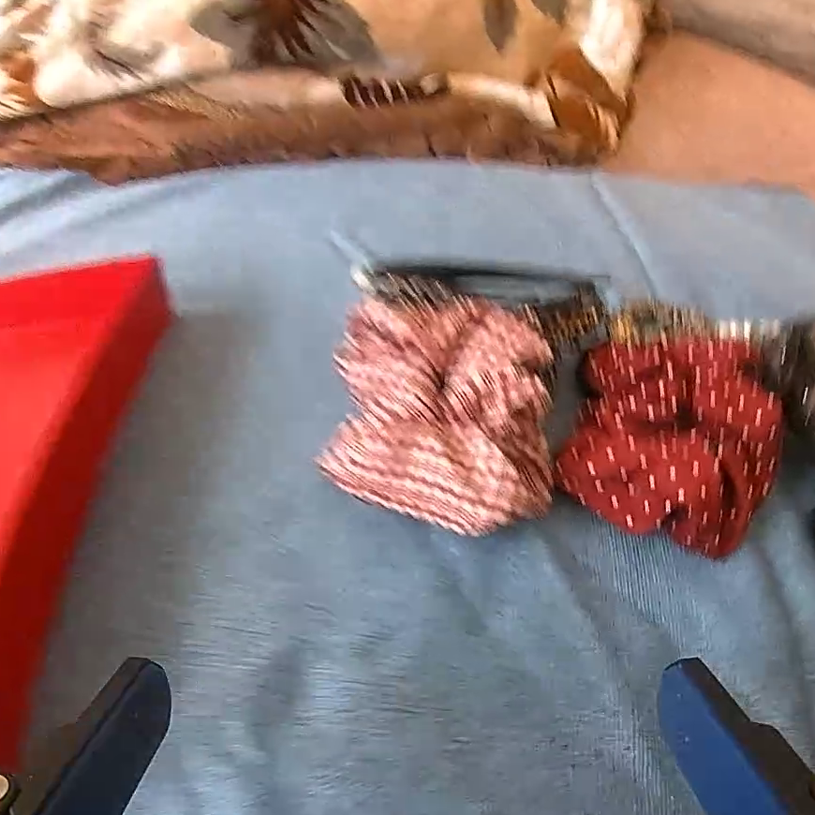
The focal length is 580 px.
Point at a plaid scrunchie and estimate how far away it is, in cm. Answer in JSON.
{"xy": [444, 439], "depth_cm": 17.4}
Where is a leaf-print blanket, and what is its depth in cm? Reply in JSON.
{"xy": [469, 12], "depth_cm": 32.8}
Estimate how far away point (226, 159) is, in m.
0.412
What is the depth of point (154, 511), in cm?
18.9
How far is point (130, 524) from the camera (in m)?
0.185
